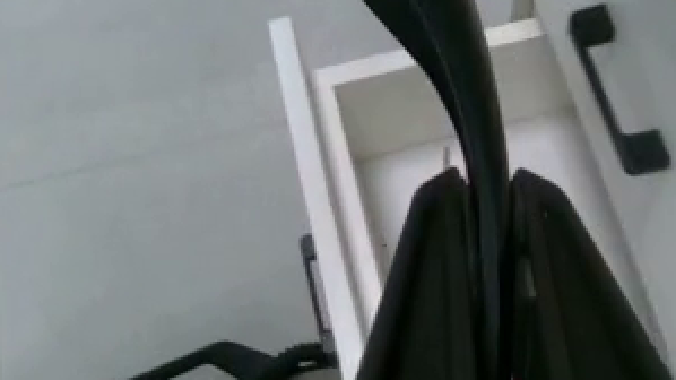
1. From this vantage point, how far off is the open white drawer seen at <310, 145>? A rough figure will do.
52 cm.
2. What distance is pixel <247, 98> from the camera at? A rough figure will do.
117 cm.
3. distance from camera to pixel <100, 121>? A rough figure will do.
120 cm.
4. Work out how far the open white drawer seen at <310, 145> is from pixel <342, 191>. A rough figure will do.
4 cm.
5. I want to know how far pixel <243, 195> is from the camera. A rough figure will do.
111 cm.
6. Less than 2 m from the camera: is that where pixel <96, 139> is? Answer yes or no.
Yes.
